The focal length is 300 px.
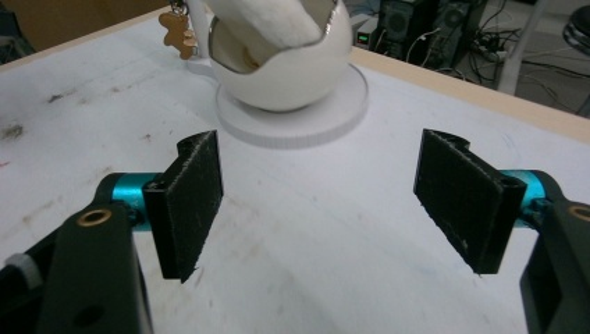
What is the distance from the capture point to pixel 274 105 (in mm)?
276

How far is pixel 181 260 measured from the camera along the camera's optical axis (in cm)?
7.8

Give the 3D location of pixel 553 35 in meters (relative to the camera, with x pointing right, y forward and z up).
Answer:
(1.443, 1.678, 0.732)

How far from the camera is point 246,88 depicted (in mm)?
259

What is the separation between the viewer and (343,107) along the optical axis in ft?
0.995

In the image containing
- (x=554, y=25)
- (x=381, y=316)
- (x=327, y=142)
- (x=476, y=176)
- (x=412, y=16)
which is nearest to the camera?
(x=476, y=176)

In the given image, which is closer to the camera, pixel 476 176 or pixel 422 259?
pixel 476 176

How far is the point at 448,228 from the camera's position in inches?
3.71

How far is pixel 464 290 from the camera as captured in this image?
0.188 meters

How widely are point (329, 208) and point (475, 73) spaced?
5.451 feet

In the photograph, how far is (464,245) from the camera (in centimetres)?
8.7

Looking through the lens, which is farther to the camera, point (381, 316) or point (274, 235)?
point (274, 235)

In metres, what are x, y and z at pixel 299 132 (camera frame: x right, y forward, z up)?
(0.005, 0.280, 0.031)

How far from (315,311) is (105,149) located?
0.256 meters

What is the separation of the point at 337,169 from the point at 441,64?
1571 millimetres

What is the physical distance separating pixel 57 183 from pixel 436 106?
1.226 feet

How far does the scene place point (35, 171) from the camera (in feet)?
0.930
